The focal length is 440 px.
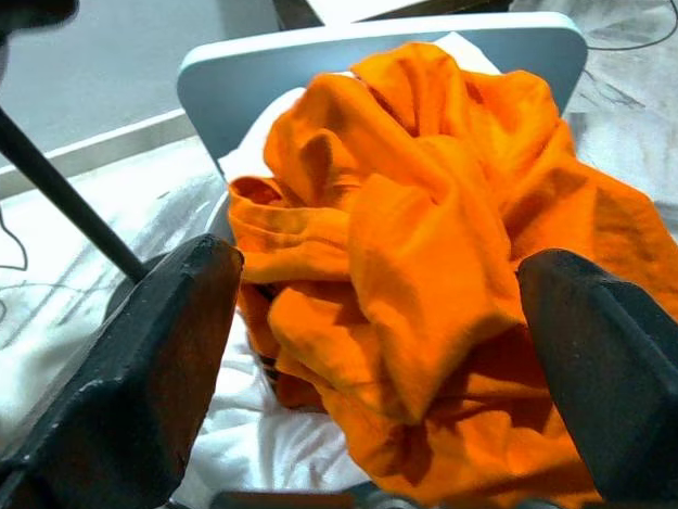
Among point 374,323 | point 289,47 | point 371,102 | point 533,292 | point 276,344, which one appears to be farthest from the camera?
point 289,47

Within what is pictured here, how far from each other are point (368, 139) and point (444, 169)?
5.9 centimetres

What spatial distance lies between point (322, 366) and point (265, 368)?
0.09 meters

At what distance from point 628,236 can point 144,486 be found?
0.824 ft

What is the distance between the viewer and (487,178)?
0.22 meters

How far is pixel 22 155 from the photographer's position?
0.61 m

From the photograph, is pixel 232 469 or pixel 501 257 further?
pixel 232 469

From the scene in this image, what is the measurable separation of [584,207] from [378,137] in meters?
0.10

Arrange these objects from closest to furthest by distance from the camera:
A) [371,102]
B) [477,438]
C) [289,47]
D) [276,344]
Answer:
[477,438], [371,102], [276,344], [289,47]

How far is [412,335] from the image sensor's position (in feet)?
0.47

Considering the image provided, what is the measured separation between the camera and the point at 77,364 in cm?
6.1

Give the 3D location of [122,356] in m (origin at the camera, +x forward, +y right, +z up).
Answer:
(0.060, -0.030, -0.014)

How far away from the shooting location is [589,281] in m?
0.08

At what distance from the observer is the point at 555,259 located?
9.2cm

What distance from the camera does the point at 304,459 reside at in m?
0.24

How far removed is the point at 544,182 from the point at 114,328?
0.662 ft

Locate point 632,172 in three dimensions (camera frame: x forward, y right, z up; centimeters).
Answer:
(104.3, 71.5, 20.0)

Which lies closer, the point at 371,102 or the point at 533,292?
the point at 533,292

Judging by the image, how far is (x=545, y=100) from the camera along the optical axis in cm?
24.8

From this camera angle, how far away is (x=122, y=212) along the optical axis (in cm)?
118.7

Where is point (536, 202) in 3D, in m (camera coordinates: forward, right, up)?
(0.210, 0.096, 0.025)

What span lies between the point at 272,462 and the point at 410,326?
145 mm

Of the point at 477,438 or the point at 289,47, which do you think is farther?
the point at 289,47
